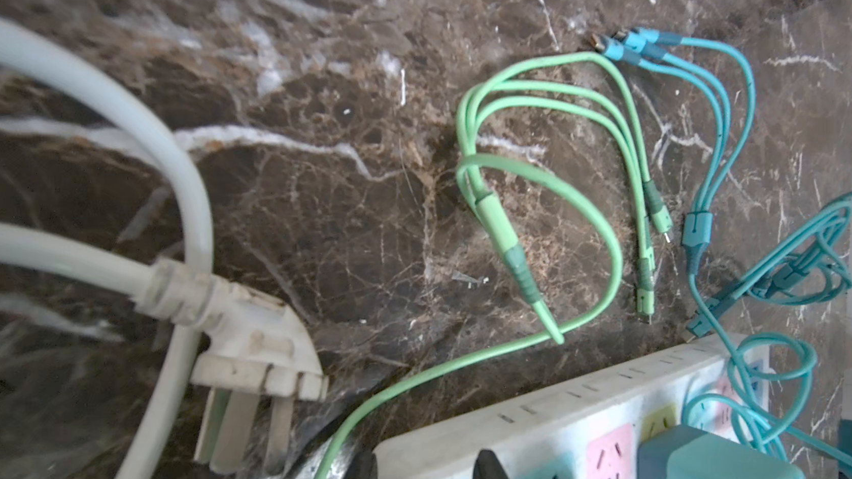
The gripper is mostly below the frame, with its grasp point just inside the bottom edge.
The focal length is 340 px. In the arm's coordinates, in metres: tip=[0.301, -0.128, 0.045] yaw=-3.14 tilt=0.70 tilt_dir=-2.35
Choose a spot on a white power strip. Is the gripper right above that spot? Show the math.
White power strip: pixel (565, 434)
Where the gripper would land: (375, 422)
Offset right in the picture ≈ 0.068 m
Offset up in the picture ≈ -0.008 m
Picture right, in the arm's axes = (cos(yaw), sin(yaw)) = (cos(-3.14), sin(-3.14)) = (-1.000, -0.002)
Picture up, in the arm's axes = (-sin(yaw), cos(yaw)) = (0.002, -1.000)
Move = offset right × picture right + offset up × picture up = 0.068 × (-1.000, -0.002) + (-0.008) × (0.002, -1.000) = (-0.068, 0.008) m
New position = tip + move = (0.301, -0.128) + (-0.068, 0.008) = (0.233, -0.120) m
Distance to move = √((-0.068)² + 0.008²) = 0.068 m
Lined up (within 0.02 m)? 0.068 ≥ 0.02, so no
